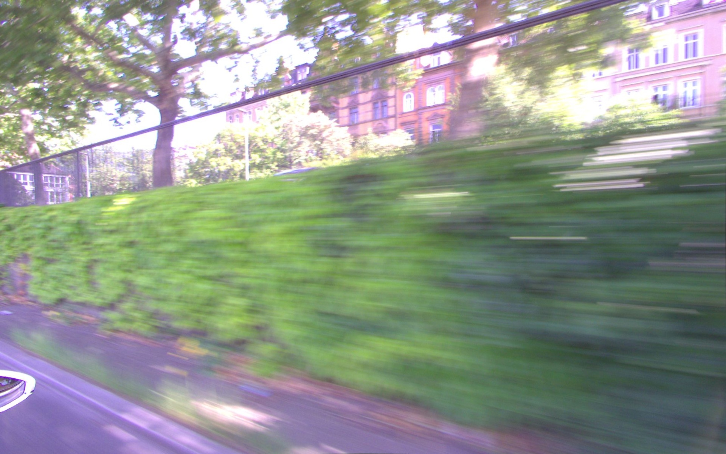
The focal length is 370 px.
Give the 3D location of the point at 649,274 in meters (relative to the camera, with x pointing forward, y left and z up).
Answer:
(1.89, -1.46, -0.20)

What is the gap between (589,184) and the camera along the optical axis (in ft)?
6.40

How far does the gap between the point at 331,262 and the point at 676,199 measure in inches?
90.6

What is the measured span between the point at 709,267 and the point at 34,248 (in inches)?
368

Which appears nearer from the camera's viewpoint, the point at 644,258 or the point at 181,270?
the point at 644,258

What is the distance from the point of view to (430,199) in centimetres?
238

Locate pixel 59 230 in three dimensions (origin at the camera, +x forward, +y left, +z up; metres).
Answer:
(6.05, 4.95, 0.05)

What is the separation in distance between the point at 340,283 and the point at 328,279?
0.38ft

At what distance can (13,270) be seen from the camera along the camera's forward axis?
7.82m

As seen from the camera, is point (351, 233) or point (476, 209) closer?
point (476, 209)

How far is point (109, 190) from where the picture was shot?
19.8 ft

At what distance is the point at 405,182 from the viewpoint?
2.85 meters

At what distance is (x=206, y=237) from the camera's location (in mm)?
3864

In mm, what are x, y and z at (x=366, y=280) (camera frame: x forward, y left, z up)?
(2952, -29, -360)

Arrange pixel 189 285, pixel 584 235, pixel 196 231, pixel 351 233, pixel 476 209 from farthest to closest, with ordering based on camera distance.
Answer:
pixel 189 285
pixel 196 231
pixel 351 233
pixel 476 209
pixel 584 235

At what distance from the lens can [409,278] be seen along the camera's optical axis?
2744mm

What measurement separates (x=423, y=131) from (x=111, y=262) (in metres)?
4.84

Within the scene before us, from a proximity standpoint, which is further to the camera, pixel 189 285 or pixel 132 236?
pixel 132 236

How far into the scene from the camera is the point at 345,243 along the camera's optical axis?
3148 mm

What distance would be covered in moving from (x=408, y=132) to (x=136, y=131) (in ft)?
14.6

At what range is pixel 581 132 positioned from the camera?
2431 mm

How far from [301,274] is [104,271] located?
379 cm

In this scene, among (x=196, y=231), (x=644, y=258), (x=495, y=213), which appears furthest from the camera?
(x=196, y=231)
